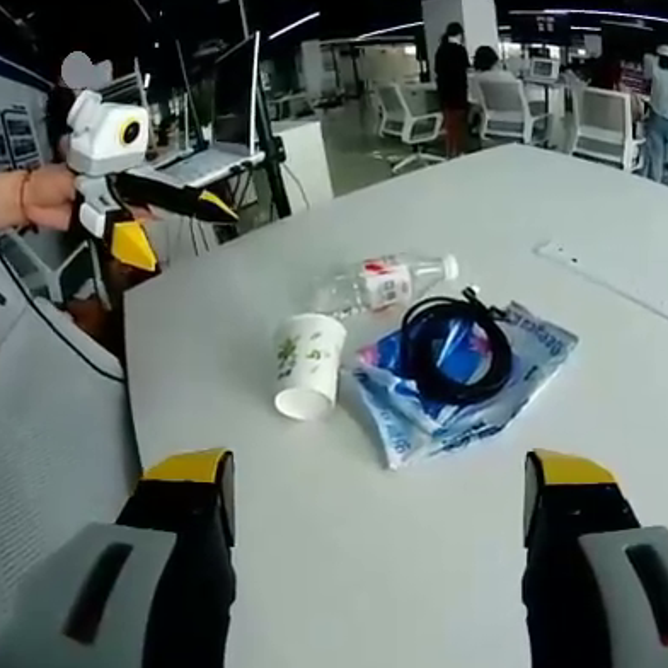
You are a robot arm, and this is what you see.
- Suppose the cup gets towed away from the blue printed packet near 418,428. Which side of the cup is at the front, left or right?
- Left.
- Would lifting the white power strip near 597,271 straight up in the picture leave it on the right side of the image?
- Yes.
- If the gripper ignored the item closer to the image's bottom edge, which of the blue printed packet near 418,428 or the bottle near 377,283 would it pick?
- The bottle.
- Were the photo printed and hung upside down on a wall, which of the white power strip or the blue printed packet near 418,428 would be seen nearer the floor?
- The white power strip.
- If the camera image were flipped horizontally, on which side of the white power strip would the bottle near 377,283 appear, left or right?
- Right.
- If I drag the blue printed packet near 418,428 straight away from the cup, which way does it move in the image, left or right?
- Right.
